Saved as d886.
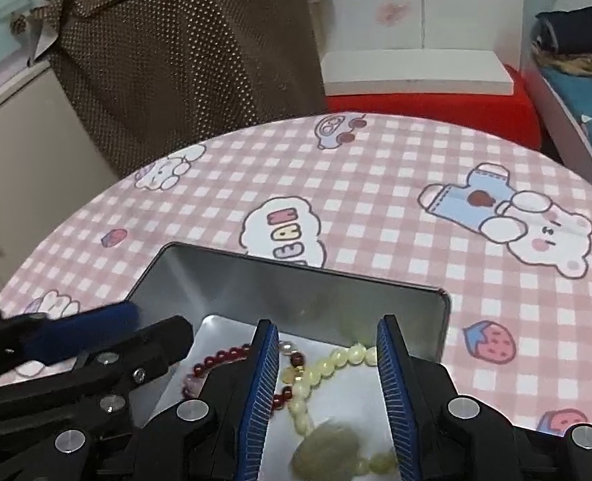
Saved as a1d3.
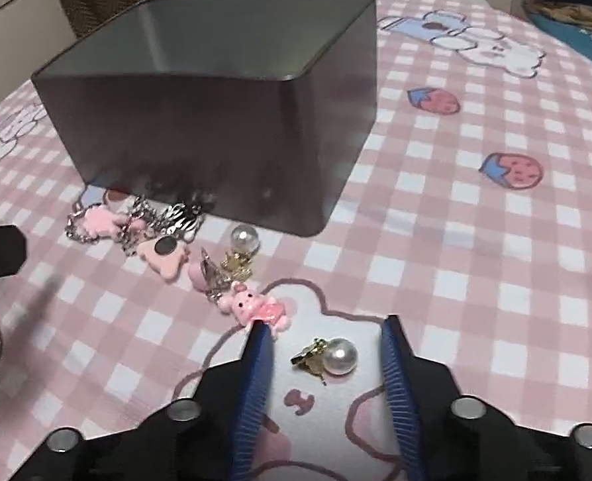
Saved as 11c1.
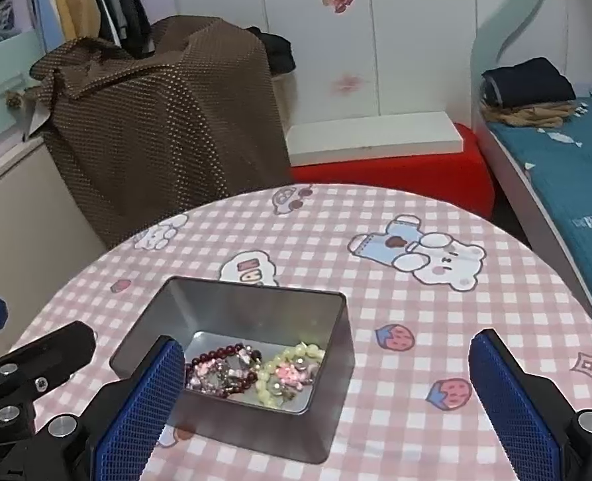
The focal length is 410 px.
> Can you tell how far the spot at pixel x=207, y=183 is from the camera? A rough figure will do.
Maybe 0.94 meters.
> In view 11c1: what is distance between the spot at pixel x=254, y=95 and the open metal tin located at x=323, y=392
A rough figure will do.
Just about 1.03 meters.
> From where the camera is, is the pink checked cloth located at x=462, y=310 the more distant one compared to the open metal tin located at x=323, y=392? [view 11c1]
Yep.
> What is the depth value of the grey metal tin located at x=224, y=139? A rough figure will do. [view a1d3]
Estimated at 0.14 meters.
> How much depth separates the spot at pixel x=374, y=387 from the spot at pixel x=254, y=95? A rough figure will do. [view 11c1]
By about 0.83 meters.
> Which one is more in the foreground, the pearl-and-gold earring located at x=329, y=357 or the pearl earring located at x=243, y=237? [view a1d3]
It looks like the pearl-and-gold earring is nearer.
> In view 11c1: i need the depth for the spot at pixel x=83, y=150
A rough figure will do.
The depth is 0.96 meters.
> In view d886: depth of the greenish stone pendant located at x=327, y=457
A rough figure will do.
I'd say 0.18 meters.
